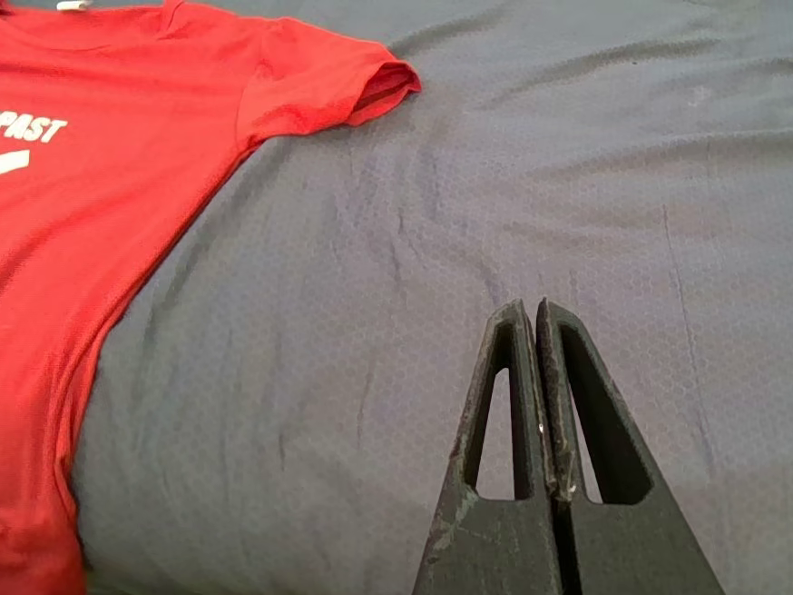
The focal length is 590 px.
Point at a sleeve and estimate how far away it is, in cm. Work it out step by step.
Location: (331, 80)
Edge pixels: (246, 86), (394, 56)
Apparent size = sqrt((394 - 246)^2 + (86 - 56)^2) = 151 px
Real size: about 12.7 cm
Distance from the camera = focal length * real size / apparent size = 590 * 12.7 / 151 = 49.6 cm
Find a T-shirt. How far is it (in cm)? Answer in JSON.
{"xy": [85, 116], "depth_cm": 46.7}
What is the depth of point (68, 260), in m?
0.38
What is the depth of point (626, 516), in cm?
8.0
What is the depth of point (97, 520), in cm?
33.0
